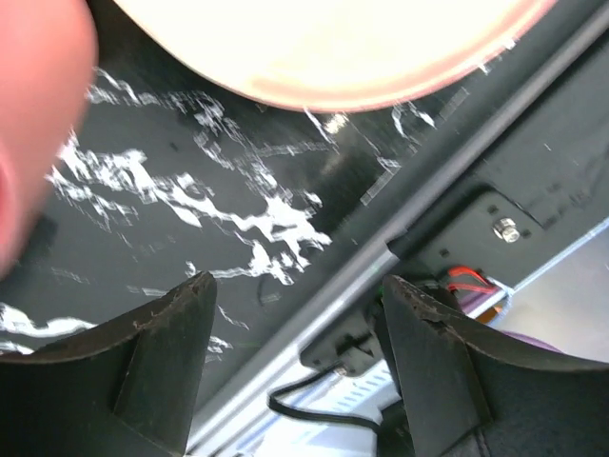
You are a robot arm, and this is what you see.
Prompt: Is the surface at (209, 277) further back in the scene than the surface at (46, 133)?
[A] No
[B] Yes
Response: B

Prompt: Distance from the surface at (323, 258) to the surface at (209, 277)?
[A] 119 mm
[B] 80 mm
[C] 179 mm
[D] 268 mm
Response: A

Prompt: please estimate depth for the surface at (265, 355)
[A] 311 mm
[B] 159 mm
Response: A

Prompt: Distance, the surface at (46, 133) to the surface at (533, 107)?
[A] 221 mm
[B] 73 mm
[C] 127 mm
[D] 383 mm
Response: A

